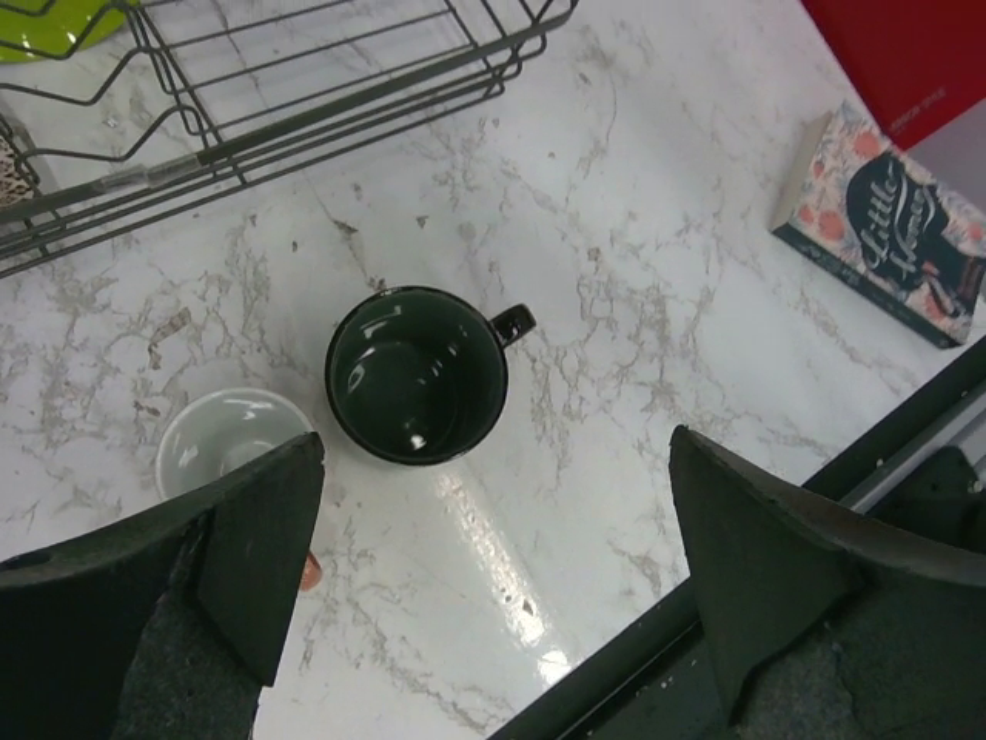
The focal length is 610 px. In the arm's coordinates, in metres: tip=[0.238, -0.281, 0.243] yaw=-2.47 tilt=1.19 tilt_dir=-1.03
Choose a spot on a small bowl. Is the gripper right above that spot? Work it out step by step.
Small bowl: pixel (227, 427)
Spot straight below the gripper: (384, 509)
Error right in the picture ≈ -0.083 m
Error up in the picture ≈ 0.032 m
Picture right, in the arm's axes = (cos(yaw), sin(yaw)) = (cos(-2.47), sin(-2.47)) = (-0.783, -0.622)
Picture up, in the arm's axes = (-sin(yaw), cos(yaw)) = (0.622, -0.783)
Move = error right × picture right + error up × picture up = -0.083 × (-0.783, -0.622) + 0.032 × (0.622, -0.783) = (0.085, 0.027) m
Target = tip + move = (0.238, -0.281) + (0.085, 0.027) = (0.323, -0.254) m
Distance to move = √(0.085² + 0.027²) = 0.089 m
Lined up (within 0.02 m)? 0.089 ≥ 0.02, so no
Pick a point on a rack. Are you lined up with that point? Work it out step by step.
Rack: pixel (238, 93)
Spot straight below the gripper: (384, 509)
Error right in the picture ≈ -0.109 m
Error up in the picture ≈ 0.262 m
Picture right, in the arm's axes = (cos(yaw), sin(yaw)) = (cos(-2.47), sin(-2.47)) = (-0.783, -0.622)
Picture up, in the arm's axes = (-sin(yaw), cos(yaw)) = (0.622, -0.783)
Move = error right × picture right + error up × picture up = -0.109 × (-0.783, -0.622) + 0.262 × (0.622, -0.783) = (0.248, -0.137) m
Target = tip + move = (0.238, -0.281) + (0.248, -0.137) = (0.486, -0.418) m
Distance to move = √(0.248² + (-0.137)²) = 0.283 m
Lined up (within 0.02 m)? 0.283 ≥ 0.02, so no
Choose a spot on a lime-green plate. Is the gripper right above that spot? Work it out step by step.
Lime-green plate: pixel (53, 31)
Spot straight below the gripper: (384, 509)
Error right in the picture ≈ -0.200 m
Error up in the picture ≈ 0.253 m
Picture right, in the arm's axes = (cos(yaw), sin(yaw)) = (cos(-2.47), sin(-2.47)) = (-0.783, -0.622)
Picture up, in the arm's axes = (-sin(yaw), cos(yaw)) = (0.622, -0.783)
Move = error right × picture right + error up × picture up = -0.200 × (-0.783, -0.622) + 0.253 × (0.622, -0.783) = (0.314, -0.074) m
Target = tip + move = (0.238, -0.281) + (0.314, -0.074) = (0.552, -0.355) m
Distance to move = √(0.314² + (-0.074)²) = 0.323 m
Lined up (within 0.02 m)? 0.323 ≥ 0.02, so no
